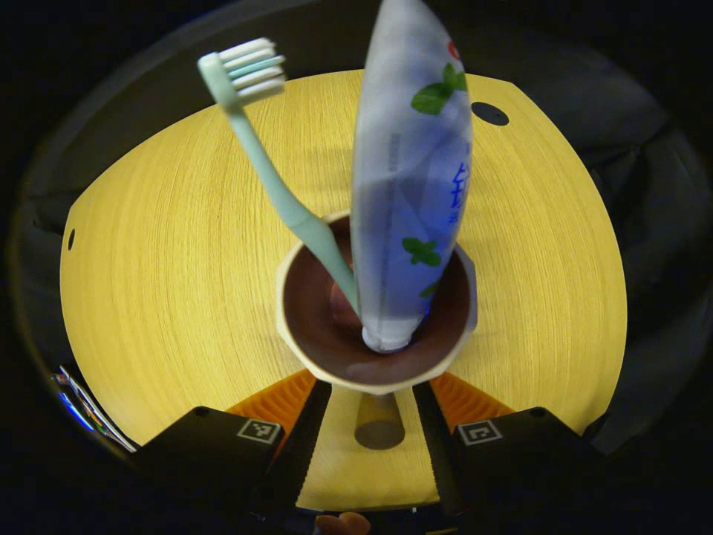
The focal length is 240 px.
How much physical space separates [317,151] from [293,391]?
23.5 cm

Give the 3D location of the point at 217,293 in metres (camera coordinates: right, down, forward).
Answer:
(-0.130, 0.026, 0.193)

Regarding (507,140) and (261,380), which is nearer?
(261,380)

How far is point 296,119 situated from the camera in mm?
222

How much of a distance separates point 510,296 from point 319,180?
217 millimetres

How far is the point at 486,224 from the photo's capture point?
0.649ft

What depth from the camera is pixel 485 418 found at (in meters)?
0.067

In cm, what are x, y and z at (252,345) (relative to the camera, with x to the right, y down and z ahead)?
(-9.1, 7.5, 18.3)

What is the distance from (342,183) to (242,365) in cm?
20.9

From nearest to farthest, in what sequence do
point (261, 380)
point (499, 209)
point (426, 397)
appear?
point (426, 397)
point (261, 380)
point (499, 209)

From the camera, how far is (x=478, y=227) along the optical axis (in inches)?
7.77

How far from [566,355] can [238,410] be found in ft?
0.991

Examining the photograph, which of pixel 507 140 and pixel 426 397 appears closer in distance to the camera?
pixel 426 397

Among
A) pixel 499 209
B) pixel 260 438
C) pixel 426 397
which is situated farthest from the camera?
pixel 499 209

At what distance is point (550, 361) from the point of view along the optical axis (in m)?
0.169

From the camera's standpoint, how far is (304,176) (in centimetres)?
21.2

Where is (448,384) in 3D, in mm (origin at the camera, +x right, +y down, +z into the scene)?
(46, 68, 101)

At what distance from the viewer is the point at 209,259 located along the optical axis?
0.199 metres

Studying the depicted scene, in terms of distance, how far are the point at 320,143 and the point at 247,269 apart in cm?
16.1

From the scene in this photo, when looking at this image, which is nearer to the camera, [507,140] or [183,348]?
[183,348]

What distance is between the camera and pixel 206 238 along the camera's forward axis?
20.3 cm

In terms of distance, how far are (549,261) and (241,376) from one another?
1.079ft

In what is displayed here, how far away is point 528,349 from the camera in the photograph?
0.564ft
